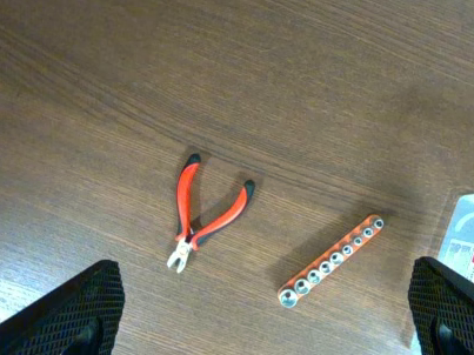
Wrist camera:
If the image were rotated 180 degrees in its own plane, which side of the orange socket rail at (345,248) would the pliers at (191,239) be on, left or right?

right

Assuming x increases rightward, does the orange socket rail at (345,248) have a larger x-coordinate than the image's centre pixel?

yes

